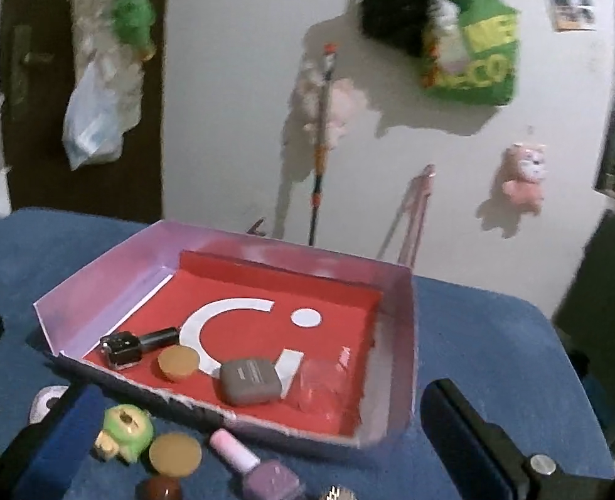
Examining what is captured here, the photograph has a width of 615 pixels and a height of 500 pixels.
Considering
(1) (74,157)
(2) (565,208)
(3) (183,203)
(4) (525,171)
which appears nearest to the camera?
(1) (74,157)

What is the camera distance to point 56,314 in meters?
0.295

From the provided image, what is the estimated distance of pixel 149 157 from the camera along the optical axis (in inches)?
56.48

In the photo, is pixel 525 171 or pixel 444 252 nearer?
pixel 525 171

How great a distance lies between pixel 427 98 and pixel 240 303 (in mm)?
1109

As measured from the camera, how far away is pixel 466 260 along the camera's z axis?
1426mm

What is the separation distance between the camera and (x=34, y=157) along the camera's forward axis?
828mm

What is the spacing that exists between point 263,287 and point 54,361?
253 mm

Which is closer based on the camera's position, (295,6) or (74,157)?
(74,157)

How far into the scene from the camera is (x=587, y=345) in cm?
114.2

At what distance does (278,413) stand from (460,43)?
1.128 meters

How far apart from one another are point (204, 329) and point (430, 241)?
120.2cm

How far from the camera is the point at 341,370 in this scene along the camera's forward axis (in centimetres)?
35.0

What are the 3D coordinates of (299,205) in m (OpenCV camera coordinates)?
(-0.031, -0.174, 1.489)

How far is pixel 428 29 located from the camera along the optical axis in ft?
3.240

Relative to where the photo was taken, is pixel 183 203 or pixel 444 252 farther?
pixel 183 203

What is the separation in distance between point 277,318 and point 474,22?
1.068 meters

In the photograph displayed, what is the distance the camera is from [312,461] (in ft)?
0.843

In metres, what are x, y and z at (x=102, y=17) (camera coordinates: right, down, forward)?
(-0.594, -0.728, 0.895)

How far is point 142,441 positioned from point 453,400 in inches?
8.80

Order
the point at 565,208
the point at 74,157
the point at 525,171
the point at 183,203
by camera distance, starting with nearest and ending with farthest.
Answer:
the point at 74,157
the point at 525,171
the point at 565,208
the point at 183,203

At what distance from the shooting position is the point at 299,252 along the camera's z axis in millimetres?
440

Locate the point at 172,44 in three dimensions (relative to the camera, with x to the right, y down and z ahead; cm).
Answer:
(-51.1, -83.4, 131.6)
